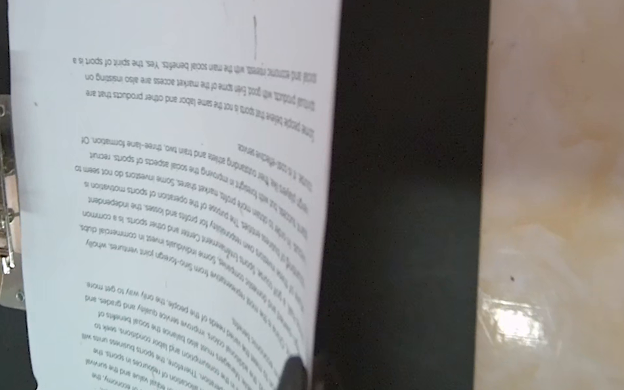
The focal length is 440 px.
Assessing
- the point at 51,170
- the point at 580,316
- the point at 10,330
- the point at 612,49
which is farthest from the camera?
the point at 10,330

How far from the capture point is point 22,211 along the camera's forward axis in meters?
0.21

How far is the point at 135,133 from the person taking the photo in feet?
0.59

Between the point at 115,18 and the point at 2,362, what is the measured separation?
178 mm

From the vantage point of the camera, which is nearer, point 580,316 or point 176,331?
point 580,316

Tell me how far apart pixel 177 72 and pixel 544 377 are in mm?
168

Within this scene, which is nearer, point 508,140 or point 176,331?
point 508,140

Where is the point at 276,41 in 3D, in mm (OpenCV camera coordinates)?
(-13, -52, 154)

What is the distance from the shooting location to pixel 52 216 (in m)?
0.20

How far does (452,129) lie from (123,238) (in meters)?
0.14

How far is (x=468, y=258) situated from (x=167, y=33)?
13.6 centimetres

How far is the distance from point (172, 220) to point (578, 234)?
0.489 feet

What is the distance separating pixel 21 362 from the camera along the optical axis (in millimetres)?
233

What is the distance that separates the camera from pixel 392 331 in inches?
6.85

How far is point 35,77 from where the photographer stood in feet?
0.61

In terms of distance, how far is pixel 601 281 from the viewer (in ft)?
0.49

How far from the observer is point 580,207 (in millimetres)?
145

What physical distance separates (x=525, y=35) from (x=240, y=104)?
0.327 feet

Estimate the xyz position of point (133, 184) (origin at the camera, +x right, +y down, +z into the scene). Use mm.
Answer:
(-75, -5, 186)

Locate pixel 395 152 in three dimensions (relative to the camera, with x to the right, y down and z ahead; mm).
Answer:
(30, -15, 156)

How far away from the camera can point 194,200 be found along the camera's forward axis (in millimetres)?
180

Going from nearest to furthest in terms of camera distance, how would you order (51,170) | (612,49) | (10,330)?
(612,49) < (51,170) < (10,330)

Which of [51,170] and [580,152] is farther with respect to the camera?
[51,170]
